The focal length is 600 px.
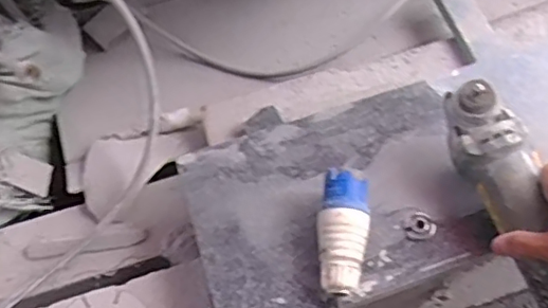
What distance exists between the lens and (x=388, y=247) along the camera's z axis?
0.585 m

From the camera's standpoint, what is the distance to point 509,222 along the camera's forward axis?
53.6 centimetres

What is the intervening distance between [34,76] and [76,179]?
0.131 metres

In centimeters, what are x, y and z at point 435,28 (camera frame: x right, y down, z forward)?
(21.9, -16.9, 81.2)

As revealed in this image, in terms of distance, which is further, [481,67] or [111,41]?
[111,41]

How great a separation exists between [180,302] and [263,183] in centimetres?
15.3

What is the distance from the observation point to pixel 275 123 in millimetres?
703

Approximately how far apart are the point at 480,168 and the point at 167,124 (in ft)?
1.298

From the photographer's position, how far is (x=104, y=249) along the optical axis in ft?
2.332

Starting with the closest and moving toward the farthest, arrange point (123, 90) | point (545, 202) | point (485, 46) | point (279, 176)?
point (545, 202)
point (279, 176)
point (485, 46)
point (123, 90)

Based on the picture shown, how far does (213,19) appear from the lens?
898mm

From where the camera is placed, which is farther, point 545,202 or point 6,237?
point 6,237

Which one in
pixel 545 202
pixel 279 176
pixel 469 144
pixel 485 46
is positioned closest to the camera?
pixel 545 202

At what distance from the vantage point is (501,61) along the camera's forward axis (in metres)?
0.690

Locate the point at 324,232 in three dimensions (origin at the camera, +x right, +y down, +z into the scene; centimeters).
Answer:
(4.8, 7.3, 56.0)

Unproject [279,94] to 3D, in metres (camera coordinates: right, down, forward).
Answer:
(0.009, -0.073, 0.759)

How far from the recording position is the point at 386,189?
2.025 ft

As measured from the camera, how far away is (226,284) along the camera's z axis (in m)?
0.584

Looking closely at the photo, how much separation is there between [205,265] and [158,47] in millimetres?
362

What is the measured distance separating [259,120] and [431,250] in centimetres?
25.0

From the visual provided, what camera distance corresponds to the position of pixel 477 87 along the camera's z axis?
0.561 metres

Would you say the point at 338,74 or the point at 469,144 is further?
the point at 338,74

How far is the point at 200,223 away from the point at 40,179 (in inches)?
10.15
